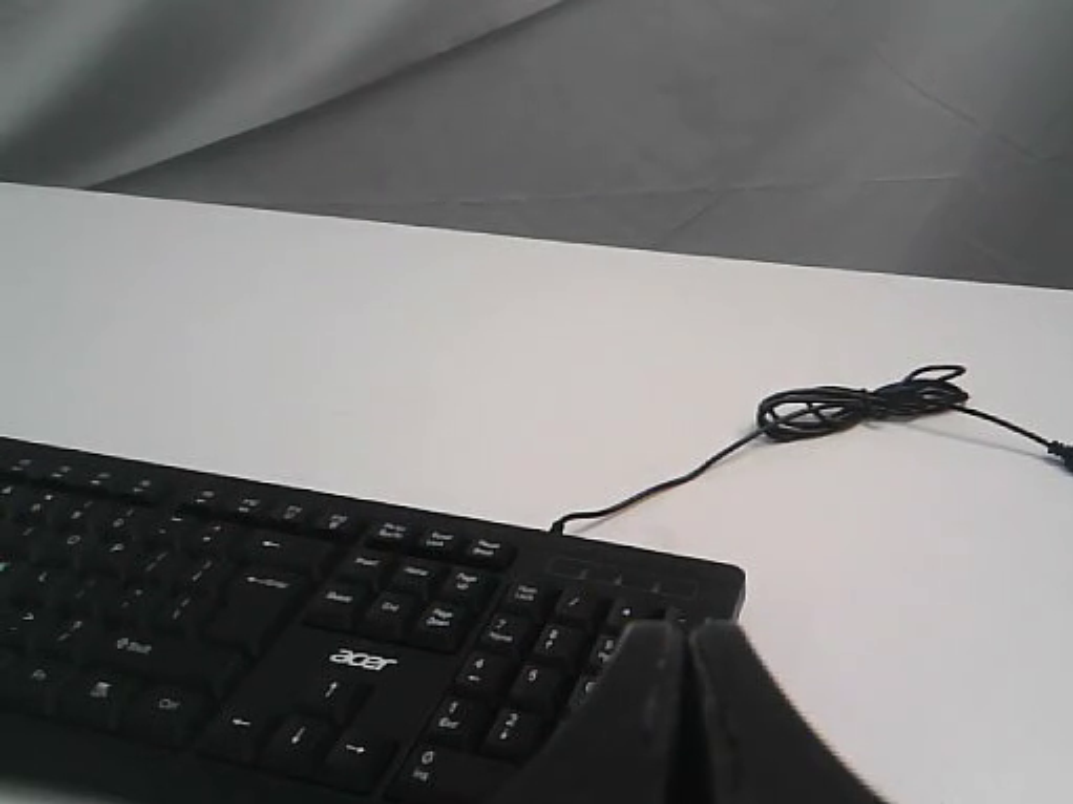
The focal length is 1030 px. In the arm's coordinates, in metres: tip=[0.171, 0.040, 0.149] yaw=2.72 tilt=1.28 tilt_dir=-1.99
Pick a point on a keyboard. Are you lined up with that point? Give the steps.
Keyboard: pixel (313, 630)
Going straight down, the gripper lands: below the picture
Error right in the picture ≈ -0.122 m
Error up in the picture ≈ 0.177 m
Picture right, in the arm's axes = (cos(yaw), sin(yaw)) = (cos(2.72), sin(2.72)) = (-0.912, 0.409)
Picture up, in the arm's axes = (-sin(yaw), cos(yaw)) = (-0.409, -0.912)
Move = error right × picture right + error up × picture up = -0.122 × (-0.912, 0.409) + 0.177 × (-0.409, -0.912) = (0.039, -0.211) m
Goal = tip + move = (0.171, 0.040) + (0.039, -0.211) = (0.210, -0.171) m
Distance to move = √(0.039² + (-0.211)²) = 0.215 m
Lined up (within 0.02 m)? 0.215 ≥ 0.02, so no
